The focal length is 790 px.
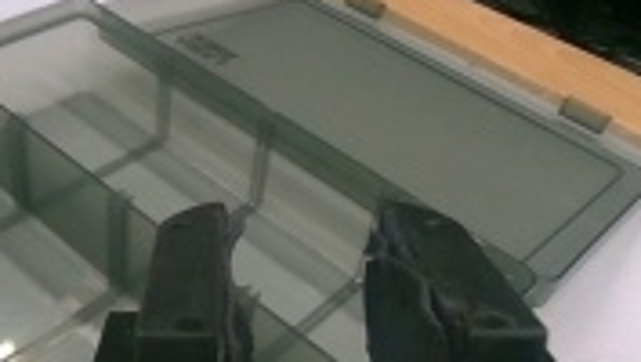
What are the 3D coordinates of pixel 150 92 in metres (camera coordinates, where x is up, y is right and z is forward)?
(0.033, -0.065, 0.294)

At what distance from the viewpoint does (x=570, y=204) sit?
0.313 meters

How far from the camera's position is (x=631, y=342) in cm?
26.4

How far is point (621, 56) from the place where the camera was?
182.4 cm

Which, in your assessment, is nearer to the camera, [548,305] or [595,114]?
[548,305]

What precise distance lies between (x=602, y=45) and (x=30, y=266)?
178.2cm

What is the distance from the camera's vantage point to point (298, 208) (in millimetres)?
267

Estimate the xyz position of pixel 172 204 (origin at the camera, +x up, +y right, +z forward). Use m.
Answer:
(-0.008, -0.053, 0.274)

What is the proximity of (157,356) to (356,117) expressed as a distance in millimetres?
269

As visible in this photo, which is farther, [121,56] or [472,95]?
[472,95]

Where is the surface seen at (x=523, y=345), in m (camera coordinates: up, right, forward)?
(-0.015, 0.018, 0.074)

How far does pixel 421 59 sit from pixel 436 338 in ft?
1.014

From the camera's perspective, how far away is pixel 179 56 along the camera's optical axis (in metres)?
0.273

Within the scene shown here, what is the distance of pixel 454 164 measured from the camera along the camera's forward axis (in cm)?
32.1

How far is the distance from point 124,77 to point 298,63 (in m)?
0.088

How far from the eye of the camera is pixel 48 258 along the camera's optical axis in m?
0.245

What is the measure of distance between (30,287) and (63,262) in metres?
0.014

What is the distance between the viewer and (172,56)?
27.5 cm

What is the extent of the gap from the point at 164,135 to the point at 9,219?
6.9 centimetres

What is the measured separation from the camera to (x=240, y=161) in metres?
0.276

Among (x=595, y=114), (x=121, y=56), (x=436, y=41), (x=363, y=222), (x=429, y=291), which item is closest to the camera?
(x=429, y=291)

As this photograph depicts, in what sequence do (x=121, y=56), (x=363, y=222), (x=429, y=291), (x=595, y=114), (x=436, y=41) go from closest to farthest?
(x=429, y=291) → (x=363, y=222) → (x=121, y=56) → (x=595, y=114) → (x=436, y=41)
